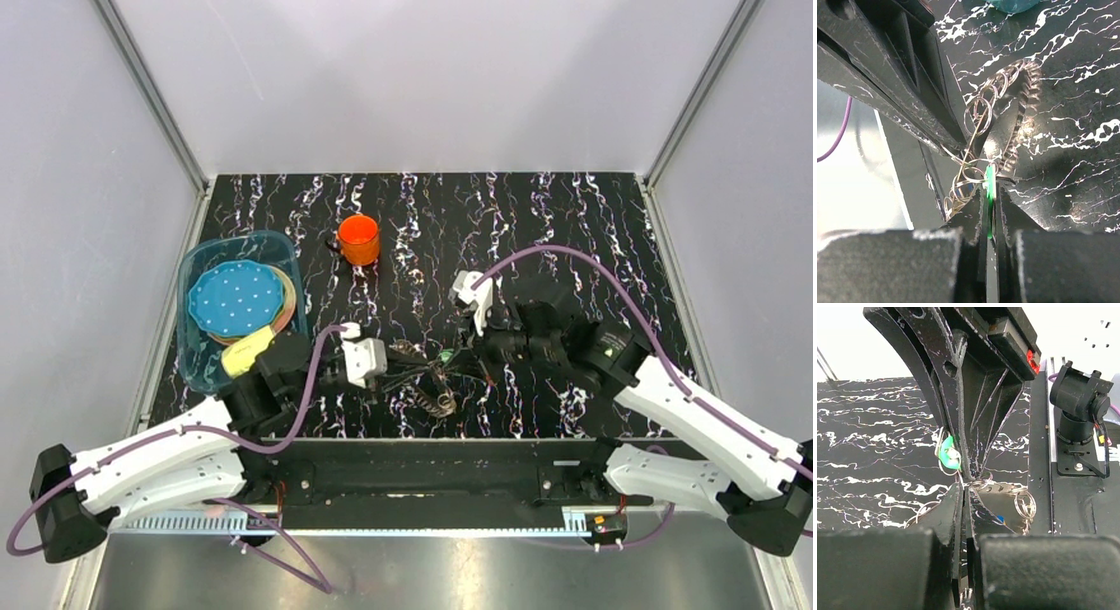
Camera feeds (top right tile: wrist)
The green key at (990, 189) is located 0.034 metres from the end effector's fingertips.
